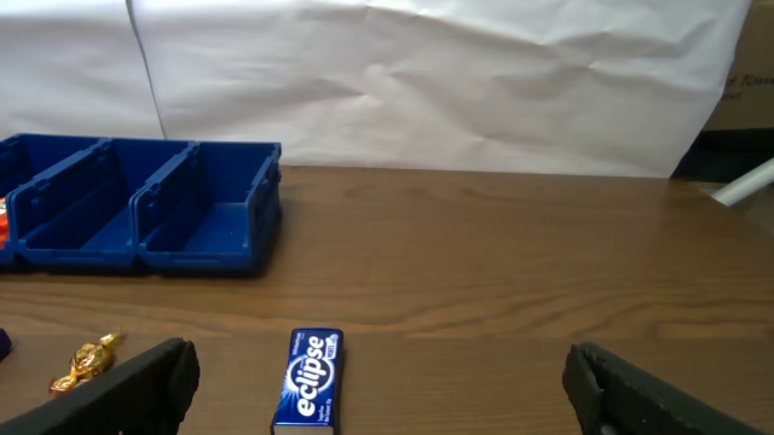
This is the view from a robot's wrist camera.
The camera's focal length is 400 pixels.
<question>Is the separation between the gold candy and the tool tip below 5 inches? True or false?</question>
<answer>false</answer>
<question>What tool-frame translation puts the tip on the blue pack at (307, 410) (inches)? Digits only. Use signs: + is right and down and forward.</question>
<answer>(-1.9, 5.4, 3.2)</answer>
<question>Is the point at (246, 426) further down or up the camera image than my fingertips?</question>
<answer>down</answer>
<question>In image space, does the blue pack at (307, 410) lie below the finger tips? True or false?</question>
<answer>true</answer>
